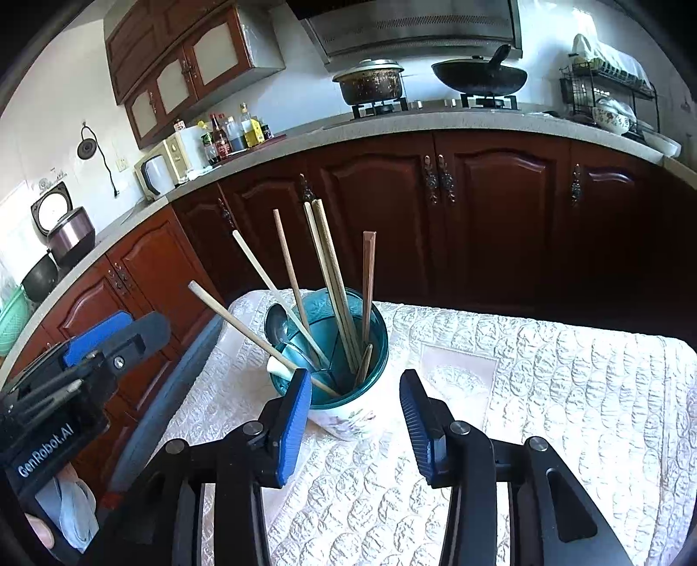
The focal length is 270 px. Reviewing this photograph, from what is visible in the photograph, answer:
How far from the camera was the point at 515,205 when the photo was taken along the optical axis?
0.630 meters

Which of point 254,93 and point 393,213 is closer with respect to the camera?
point 393,213

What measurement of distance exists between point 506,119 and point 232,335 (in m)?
0.802

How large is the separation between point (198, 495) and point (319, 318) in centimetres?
25.0

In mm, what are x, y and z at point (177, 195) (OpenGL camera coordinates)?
(-806, 530, -976)

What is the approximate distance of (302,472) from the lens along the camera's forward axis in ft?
0.902

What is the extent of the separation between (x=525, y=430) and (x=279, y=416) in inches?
11.62

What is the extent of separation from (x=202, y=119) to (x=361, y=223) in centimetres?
138.8

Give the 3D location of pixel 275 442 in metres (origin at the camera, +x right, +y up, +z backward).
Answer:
(-0.022, -0.038, -0.068)

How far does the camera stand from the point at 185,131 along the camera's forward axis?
98.0 cm

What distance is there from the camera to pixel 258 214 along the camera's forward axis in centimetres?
94.9

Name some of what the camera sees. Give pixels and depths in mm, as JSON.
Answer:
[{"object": "white quilted tablecloth", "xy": [545, 392], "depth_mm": 254}, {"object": "teal-rimmed white utensil cup", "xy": [349, 418], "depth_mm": 235}, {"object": "metal spoon", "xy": [279, 325], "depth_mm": 269}]

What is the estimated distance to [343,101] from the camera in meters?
1.006

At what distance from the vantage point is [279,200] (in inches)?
34.73

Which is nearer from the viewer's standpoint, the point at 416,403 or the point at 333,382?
the point at 416,403

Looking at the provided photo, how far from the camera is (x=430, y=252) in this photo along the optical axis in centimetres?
84.9

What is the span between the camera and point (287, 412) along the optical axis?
3.32 inches

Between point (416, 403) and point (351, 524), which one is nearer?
point (416, 403)
